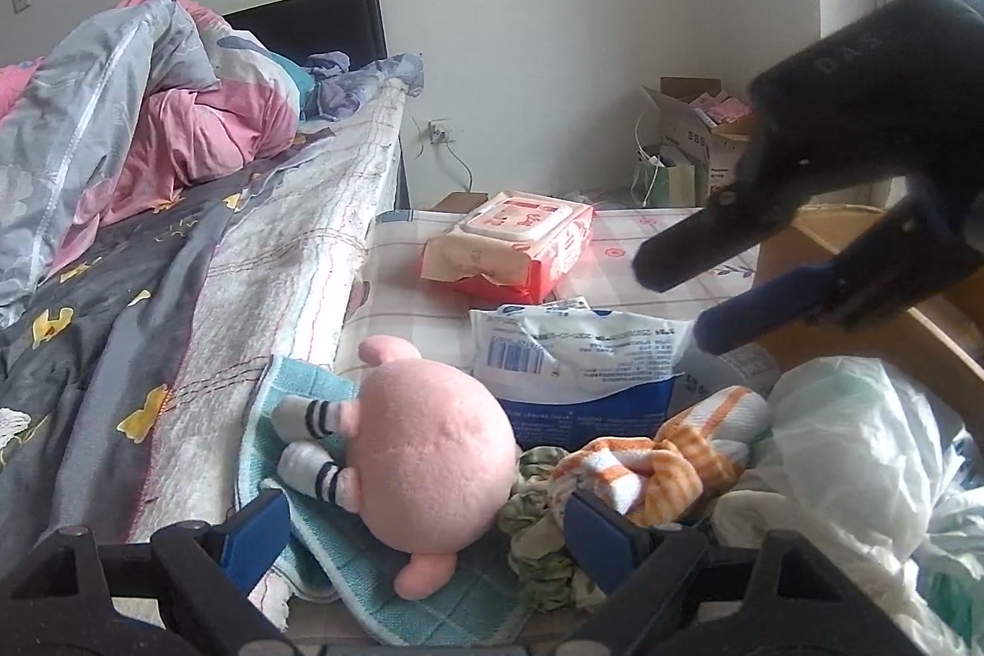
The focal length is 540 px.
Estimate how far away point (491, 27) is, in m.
1.621
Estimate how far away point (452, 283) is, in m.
0.500
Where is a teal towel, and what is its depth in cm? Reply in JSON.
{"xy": [418, 622], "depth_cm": 22.3}
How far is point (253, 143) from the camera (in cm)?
95.9
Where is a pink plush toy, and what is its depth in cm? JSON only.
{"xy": [432, 450], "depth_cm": 24.2}
